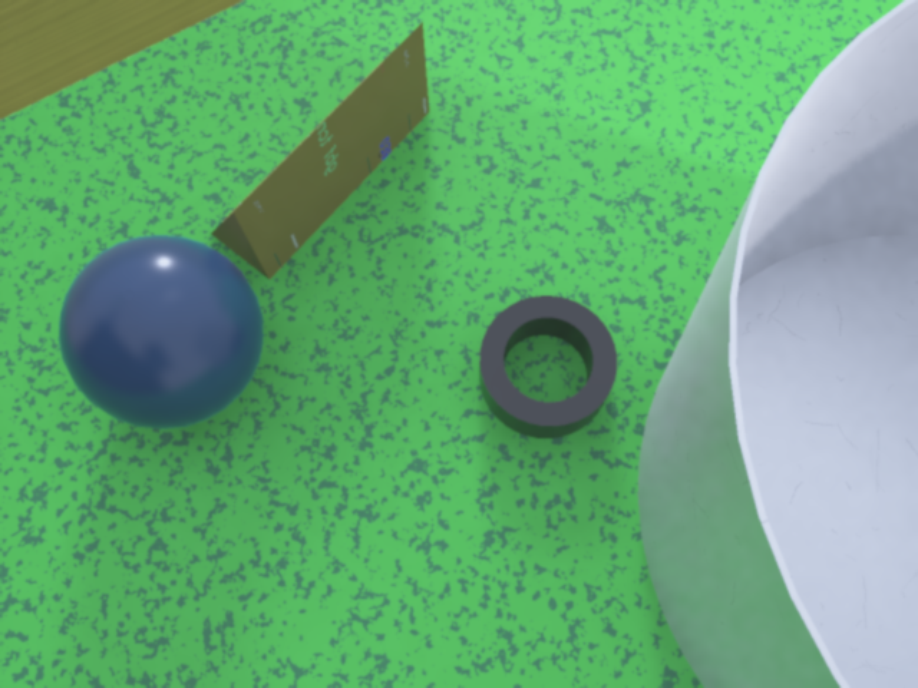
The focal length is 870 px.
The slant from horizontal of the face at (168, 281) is 23 degrees.
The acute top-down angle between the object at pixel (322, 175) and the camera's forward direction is 41 degrees.
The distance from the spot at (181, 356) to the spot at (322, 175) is 3.7 in.
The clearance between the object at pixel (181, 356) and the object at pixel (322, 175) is 0.4 in.
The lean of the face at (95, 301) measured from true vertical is 68 degrees.
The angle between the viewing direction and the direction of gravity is 20 degrees.
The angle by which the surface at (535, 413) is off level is 0 degrees.
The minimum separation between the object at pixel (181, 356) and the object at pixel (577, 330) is 3.0 in.
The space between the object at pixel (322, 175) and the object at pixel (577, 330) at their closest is 3.3 in.
